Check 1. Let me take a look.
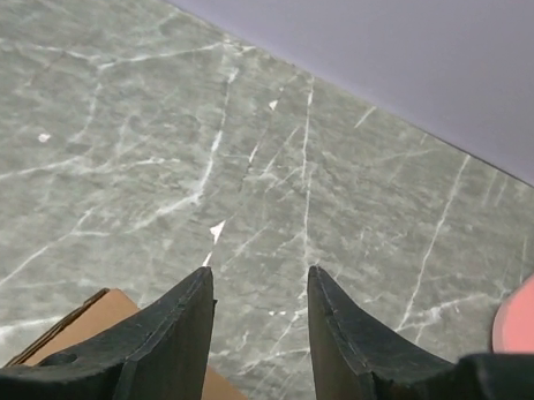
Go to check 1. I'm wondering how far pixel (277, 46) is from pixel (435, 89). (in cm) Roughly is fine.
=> 21 cm
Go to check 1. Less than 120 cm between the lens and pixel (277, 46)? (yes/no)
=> yes
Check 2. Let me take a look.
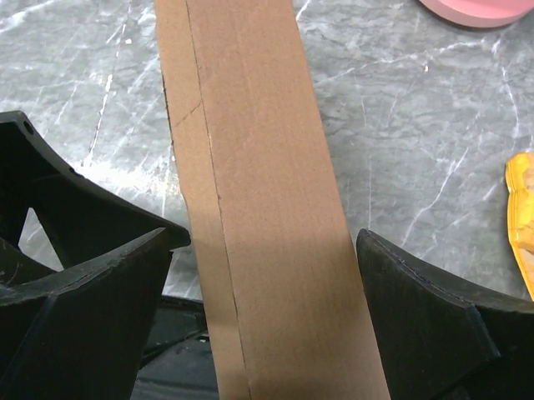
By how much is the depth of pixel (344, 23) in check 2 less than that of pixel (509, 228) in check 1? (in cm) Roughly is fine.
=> 19 cm
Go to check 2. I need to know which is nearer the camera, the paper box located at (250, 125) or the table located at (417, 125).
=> the paper box
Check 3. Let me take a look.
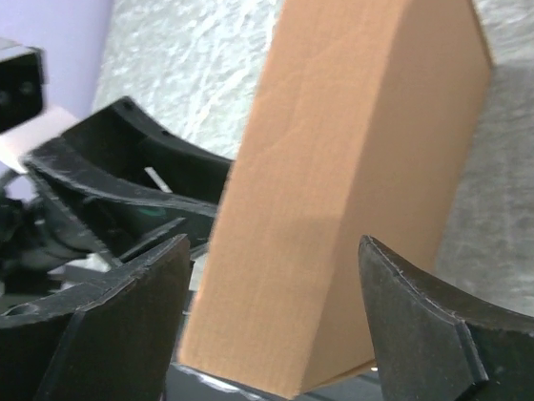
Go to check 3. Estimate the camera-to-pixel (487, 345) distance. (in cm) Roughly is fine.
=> 5 cm
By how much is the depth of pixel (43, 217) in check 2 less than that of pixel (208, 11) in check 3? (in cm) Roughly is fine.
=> 44 cm
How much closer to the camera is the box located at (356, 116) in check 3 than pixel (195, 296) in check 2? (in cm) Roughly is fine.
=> 13 cm
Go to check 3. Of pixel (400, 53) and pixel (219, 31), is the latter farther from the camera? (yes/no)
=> yes
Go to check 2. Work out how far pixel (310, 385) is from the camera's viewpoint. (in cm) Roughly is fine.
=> 13 cm
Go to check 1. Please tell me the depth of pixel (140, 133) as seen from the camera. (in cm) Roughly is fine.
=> 45 cm
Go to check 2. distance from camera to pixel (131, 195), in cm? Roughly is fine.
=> 32 cm
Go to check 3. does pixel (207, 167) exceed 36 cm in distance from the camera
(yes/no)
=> no
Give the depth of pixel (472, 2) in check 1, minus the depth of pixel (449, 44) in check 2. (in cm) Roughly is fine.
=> 13 cm
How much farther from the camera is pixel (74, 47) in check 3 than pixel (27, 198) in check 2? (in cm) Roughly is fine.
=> 67 cm
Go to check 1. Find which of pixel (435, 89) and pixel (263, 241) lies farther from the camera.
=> pixel (435, 89)
